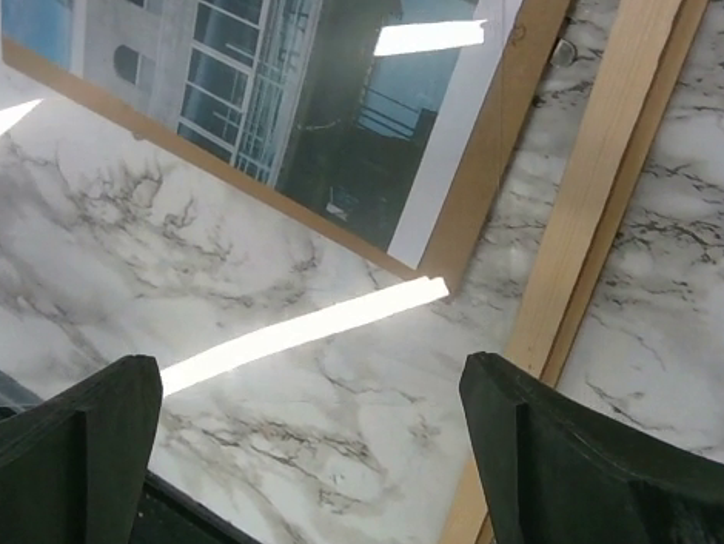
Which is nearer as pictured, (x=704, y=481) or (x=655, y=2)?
(x=704, y=481)

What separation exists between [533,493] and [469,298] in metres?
0.15

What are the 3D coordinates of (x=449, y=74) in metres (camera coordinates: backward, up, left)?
(-0.216, 0.069, -0.031)

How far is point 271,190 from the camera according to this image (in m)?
0.28

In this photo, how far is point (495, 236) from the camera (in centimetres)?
22.9

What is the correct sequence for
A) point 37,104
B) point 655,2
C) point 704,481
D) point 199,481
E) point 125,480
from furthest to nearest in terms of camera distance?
point 199,481, point 37,104, point 655,2, point 125,480, point 704,481

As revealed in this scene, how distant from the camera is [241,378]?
0.34m

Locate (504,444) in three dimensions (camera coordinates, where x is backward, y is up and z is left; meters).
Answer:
(-0.116, -0.033, -0.027)

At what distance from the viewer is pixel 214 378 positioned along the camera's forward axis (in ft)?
1.14

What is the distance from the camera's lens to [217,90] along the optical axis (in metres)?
0.27

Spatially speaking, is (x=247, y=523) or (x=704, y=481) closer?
(x=704, y=481)

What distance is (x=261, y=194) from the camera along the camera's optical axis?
27.9 cm

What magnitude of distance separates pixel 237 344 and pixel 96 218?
0.12 meters

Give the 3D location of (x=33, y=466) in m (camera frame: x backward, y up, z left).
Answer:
(-0.083, -0.028, 0.047)

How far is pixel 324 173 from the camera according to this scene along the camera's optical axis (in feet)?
0.84

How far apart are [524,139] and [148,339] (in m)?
0.26

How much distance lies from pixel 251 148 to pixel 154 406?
159 millimetres

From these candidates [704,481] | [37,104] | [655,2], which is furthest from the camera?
[37,104]

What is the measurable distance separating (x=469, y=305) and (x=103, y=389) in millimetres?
161

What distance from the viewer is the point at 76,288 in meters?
0.40

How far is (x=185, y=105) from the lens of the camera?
0.936 feet

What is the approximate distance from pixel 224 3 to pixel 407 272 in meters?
0.14

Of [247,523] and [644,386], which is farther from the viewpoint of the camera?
[247,523]
